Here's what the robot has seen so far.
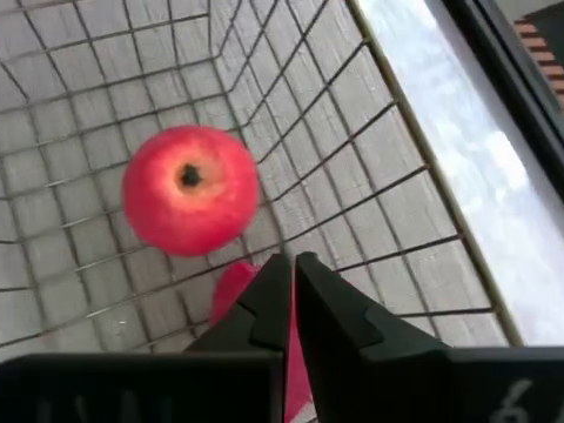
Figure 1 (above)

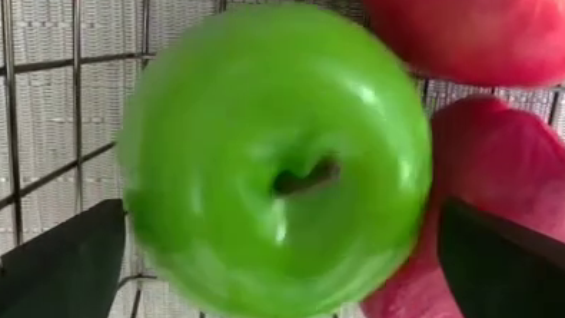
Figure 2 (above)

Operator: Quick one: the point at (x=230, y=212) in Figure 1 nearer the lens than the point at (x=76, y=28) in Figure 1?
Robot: Yes
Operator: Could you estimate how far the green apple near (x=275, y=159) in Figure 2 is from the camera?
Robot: About 0.097 meters
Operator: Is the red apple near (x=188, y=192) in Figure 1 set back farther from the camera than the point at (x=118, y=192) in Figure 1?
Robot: No
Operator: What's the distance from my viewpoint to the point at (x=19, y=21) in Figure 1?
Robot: About 0.250 meters
